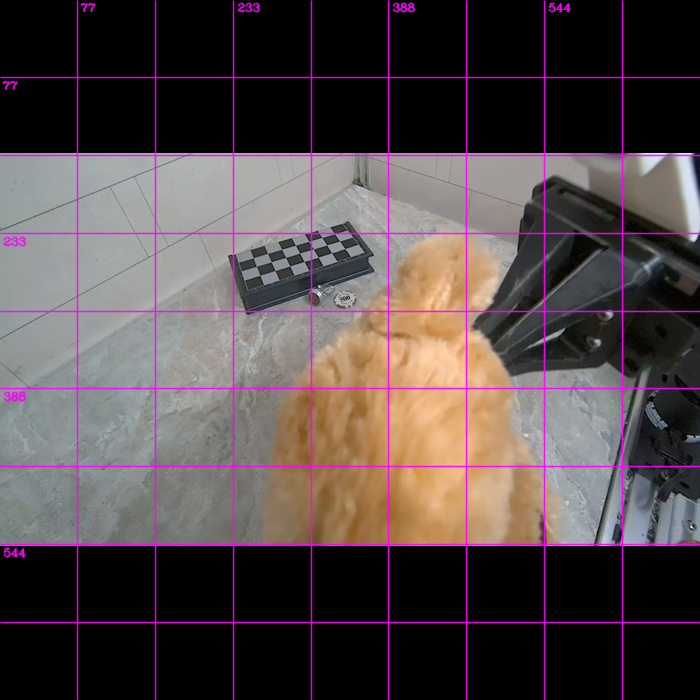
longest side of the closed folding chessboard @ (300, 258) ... 25 centimeters
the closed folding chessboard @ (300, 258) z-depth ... 67 centimeters
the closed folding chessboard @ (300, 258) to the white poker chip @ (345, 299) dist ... 12 centimeters
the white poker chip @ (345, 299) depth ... 64 centimeters
